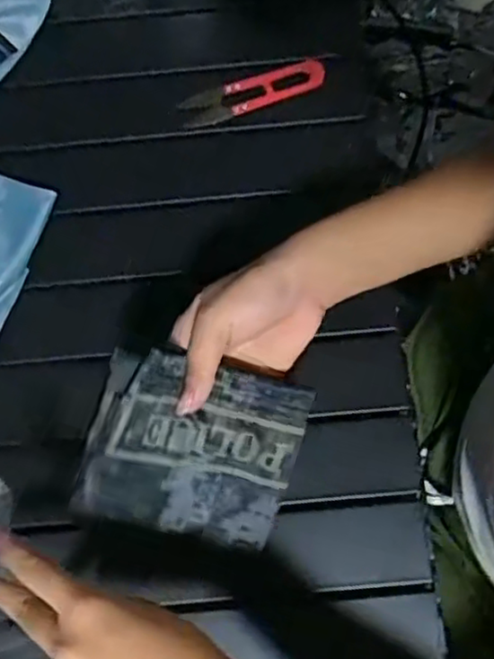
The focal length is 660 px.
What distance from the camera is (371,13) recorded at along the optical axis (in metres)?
0.94

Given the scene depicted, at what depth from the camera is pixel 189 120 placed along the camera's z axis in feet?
1.75

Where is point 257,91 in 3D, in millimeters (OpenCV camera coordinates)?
(8, -188, 527)

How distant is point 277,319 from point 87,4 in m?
0.36

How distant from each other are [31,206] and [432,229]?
0.973 ft

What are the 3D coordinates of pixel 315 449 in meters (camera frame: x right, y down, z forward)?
(0.048, 0.083, 0.460)

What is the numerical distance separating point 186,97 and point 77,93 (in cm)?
8.8

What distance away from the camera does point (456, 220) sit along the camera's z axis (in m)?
0.39

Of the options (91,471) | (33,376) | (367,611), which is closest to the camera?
(91,471)

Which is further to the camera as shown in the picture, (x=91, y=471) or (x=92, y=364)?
(x=92, y=364)

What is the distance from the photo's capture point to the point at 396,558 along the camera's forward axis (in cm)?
43.9

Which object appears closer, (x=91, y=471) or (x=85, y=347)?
(x=91, y=471)

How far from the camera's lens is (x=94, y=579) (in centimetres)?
43.6

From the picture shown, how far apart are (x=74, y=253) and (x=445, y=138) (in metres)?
0.53

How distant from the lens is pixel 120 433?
14.42 inches

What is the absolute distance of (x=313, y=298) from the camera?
39.2 cm

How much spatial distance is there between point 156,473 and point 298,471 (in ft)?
0.38

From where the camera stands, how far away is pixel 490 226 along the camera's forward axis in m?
0.39

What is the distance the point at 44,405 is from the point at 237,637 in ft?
0.68

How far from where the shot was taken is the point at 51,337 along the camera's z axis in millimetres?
484

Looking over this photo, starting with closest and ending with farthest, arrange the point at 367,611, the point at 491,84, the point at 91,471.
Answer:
the point at 91,471, the point at 367,611, the point at 491,84

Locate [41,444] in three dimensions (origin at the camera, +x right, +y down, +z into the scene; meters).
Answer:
(-0.146, 0.082, 0.473)
